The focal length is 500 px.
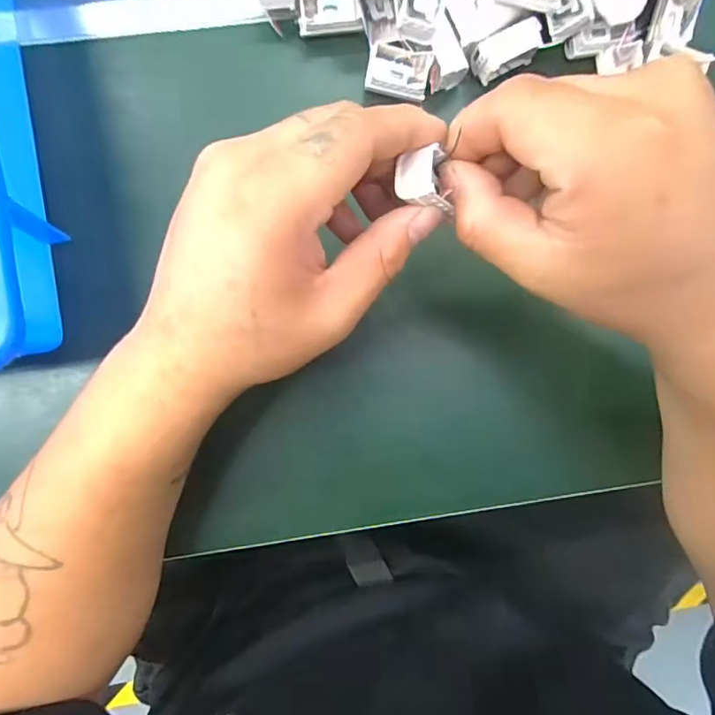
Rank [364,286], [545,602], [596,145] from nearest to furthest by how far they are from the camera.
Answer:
[596,145] → [364,286] → [545,602]

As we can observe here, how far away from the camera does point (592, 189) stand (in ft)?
0.531

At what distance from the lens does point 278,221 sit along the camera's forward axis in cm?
16.6

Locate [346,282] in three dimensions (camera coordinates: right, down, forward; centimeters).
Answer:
(-0.5, -2.8, 19.4)

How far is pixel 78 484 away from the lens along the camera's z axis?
0.204 metres

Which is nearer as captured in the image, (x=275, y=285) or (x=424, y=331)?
(x=275, y=285)

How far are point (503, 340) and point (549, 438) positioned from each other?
2.94 inches

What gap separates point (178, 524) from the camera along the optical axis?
29.6 centimetres

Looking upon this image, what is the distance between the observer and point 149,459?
0.203 m

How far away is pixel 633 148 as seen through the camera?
0.153 metres

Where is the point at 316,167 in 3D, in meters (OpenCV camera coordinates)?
(-0.014, -0.061, 0.169)

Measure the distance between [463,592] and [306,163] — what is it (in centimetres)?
30.8

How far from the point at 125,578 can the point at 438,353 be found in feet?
0.771

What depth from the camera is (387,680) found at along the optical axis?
0.275 metres

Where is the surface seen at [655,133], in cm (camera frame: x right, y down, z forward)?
(8.5, -6.3, 15.2)

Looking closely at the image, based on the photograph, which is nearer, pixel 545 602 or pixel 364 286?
pixel 364 286

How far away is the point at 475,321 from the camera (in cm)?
34.6

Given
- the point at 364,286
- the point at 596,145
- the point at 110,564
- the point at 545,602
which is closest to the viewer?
the point at 596,145

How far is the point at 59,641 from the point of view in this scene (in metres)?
0.215

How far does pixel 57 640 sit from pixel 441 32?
1.173ft

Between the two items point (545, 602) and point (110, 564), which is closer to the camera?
point (110, 564)

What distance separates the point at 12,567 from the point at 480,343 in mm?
292

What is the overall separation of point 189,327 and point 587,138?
0.475ft
